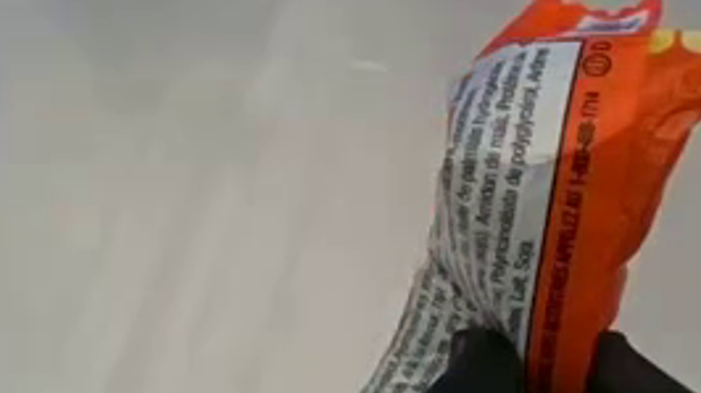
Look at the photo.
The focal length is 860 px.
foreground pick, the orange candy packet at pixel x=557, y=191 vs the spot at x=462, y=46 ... the orange candy packet at pixel x=557, y=191
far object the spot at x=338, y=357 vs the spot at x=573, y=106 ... the spot at x=338, y=357
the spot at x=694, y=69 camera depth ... 3.5 inches
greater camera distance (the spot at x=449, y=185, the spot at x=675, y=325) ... the spot at x=675, y=325
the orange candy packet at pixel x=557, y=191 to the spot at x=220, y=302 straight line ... 11.1 inches
